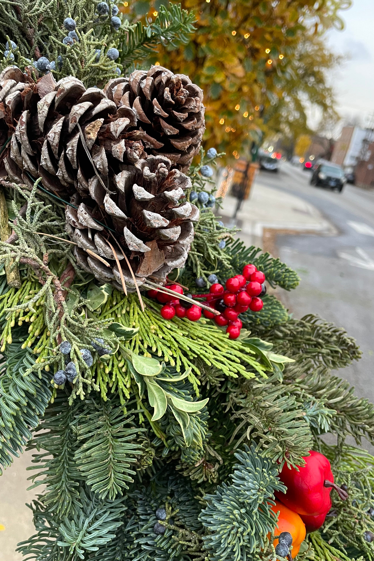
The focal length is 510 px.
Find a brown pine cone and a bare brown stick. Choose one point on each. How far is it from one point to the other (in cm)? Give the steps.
Brown pine cone: pixel (163, 111), depth ≈ 33.2 cm
Bare brown stick: pixel (180, 296), depth ≈ 34.3 cm
Offset in the image plane ≈ 12.2 cm
Depth offset = 34.3 − 33.2 = 1.1 cm
Distance = √(offset in the image plane² + depth offset²) = √(12.2² + 1.1²) = 12.2 cm
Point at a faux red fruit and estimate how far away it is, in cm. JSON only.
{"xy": [309, 486], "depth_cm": 36.0}
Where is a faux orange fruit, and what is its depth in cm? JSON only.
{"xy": [290, 526], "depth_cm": 35.3}
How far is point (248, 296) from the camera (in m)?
0.382
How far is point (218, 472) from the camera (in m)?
0.368
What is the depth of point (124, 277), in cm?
32.4
